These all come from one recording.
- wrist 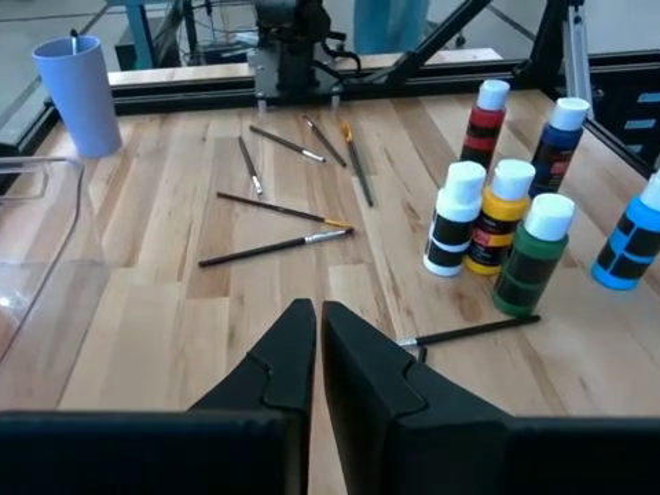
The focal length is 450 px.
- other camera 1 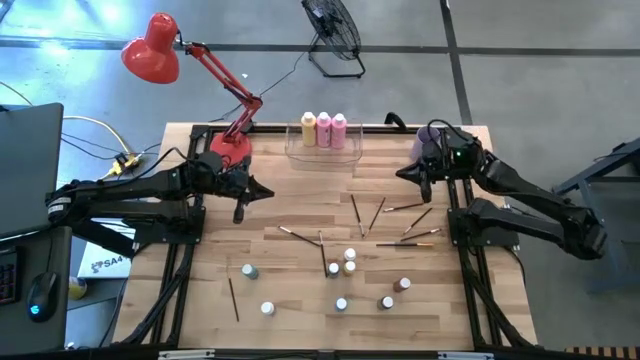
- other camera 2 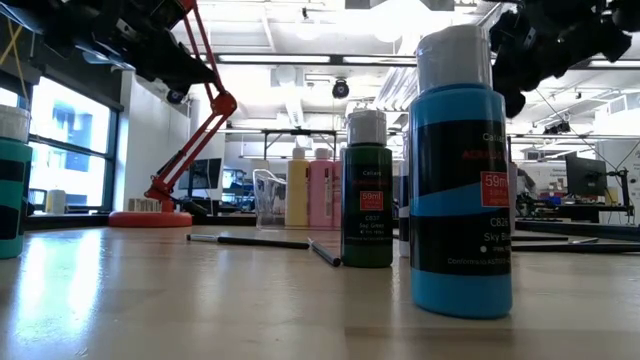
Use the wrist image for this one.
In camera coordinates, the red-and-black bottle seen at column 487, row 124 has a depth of 45.8 centimetres.
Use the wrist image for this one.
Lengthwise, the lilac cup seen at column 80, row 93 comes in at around 14.6 centimetres.
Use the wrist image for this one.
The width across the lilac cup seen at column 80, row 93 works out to 6.7 centimetres.
